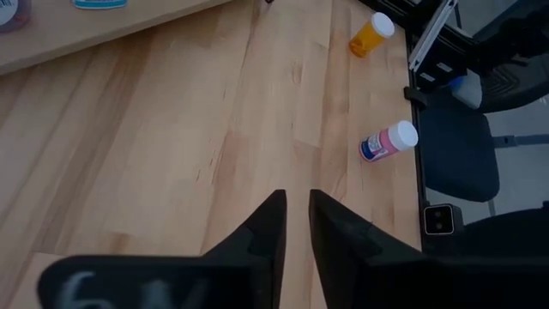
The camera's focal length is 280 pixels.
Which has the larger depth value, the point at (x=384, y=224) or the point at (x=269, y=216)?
the point at (x=384, y=224)
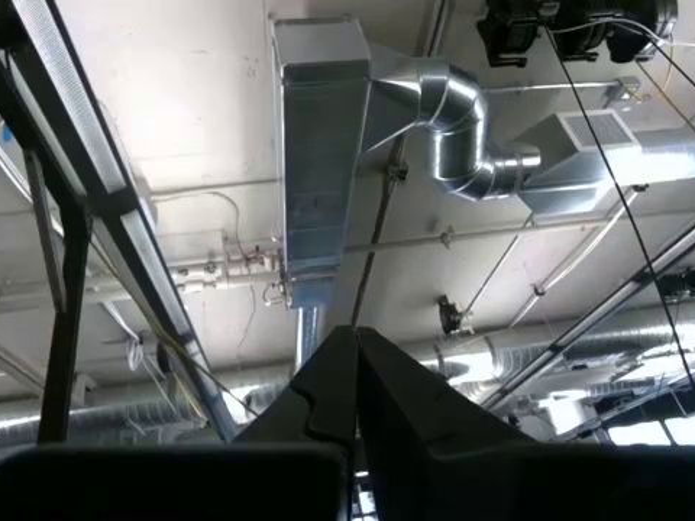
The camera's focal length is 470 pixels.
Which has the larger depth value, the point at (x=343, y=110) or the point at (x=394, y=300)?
the point at (x=394, y=300)
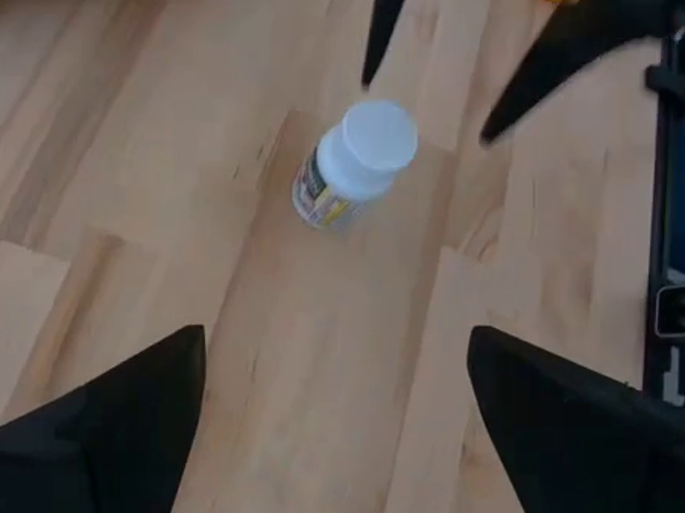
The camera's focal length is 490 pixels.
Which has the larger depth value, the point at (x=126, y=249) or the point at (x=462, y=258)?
the point at (x=462, y=258)
